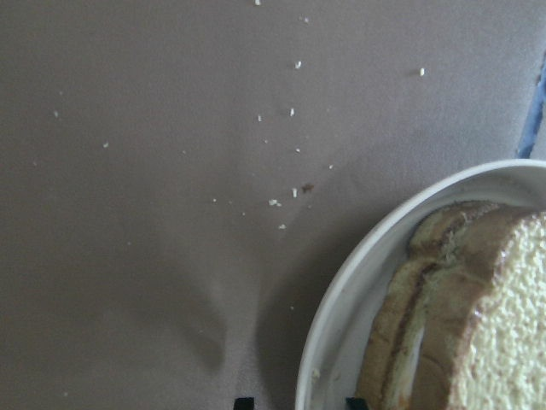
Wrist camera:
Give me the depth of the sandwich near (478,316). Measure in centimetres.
around 13.7 centimetres
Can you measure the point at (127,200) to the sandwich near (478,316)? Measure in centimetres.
around 13.2 centimetres
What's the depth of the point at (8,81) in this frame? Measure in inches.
around 5.2 inches
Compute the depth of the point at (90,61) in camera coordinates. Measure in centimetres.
around 13.9 centimetres
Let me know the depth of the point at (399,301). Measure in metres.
around 0.167 metres
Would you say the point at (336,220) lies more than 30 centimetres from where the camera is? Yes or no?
no
